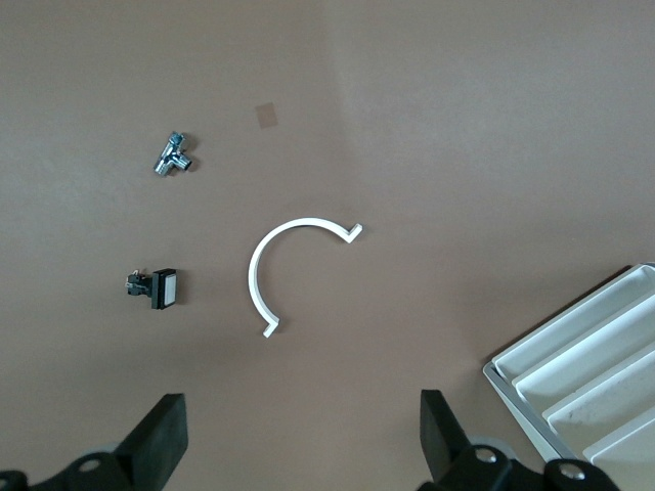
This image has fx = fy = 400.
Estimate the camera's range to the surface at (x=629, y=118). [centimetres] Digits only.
53.4
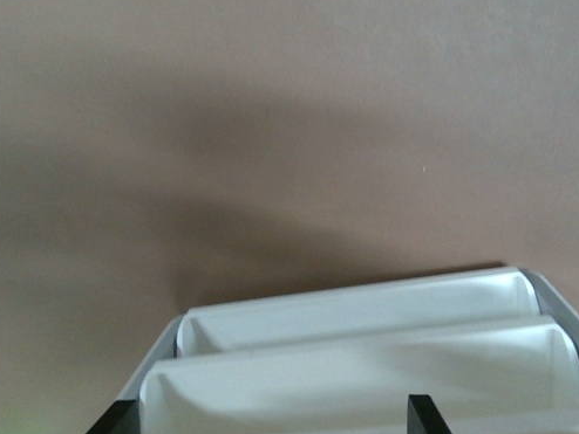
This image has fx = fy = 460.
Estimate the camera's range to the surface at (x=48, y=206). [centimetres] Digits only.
35.2
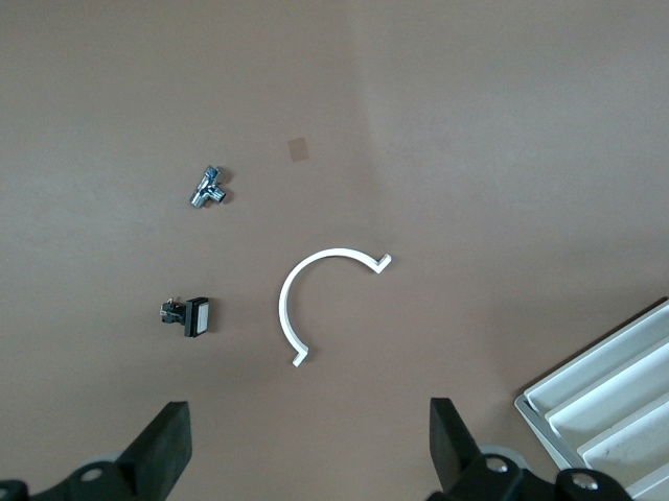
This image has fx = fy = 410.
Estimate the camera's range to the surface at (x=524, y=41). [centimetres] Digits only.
53.5
